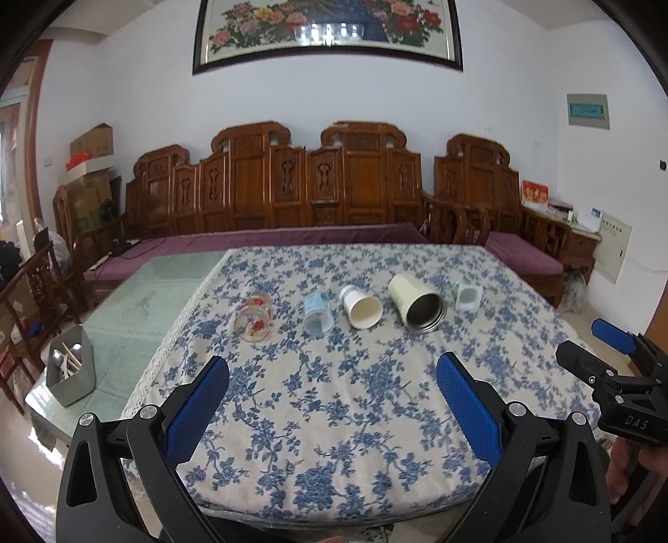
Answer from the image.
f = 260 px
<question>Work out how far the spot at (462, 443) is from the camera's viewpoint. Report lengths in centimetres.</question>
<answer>27.2 cm</answer>
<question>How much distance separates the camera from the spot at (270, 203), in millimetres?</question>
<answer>1473 mm</answer>
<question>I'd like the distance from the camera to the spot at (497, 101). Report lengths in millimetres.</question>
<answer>1208 mm</answer>
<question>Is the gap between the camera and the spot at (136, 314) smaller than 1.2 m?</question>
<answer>yes</answer>
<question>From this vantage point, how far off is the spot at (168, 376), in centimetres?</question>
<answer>37.4 cm</answer>
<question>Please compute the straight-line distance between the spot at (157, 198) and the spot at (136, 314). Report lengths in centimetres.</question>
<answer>135.0 cm</answer>
